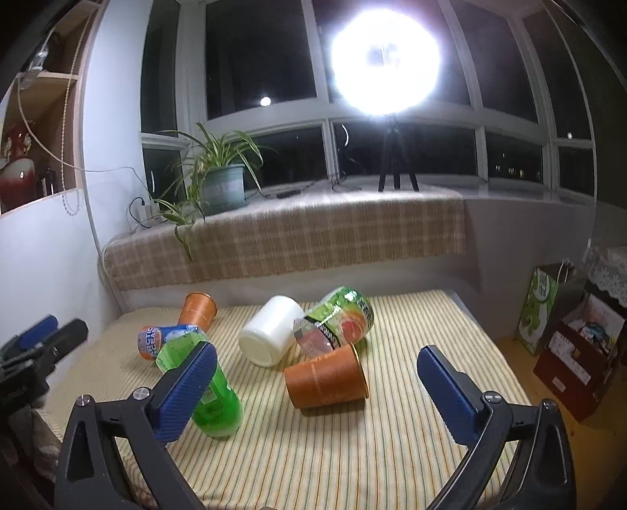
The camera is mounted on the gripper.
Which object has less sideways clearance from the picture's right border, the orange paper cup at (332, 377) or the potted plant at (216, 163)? The orange paper cup
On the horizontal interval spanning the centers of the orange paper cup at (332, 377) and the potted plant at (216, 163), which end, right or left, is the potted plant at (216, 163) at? Left
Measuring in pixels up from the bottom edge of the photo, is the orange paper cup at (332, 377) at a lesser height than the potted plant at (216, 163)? Yes
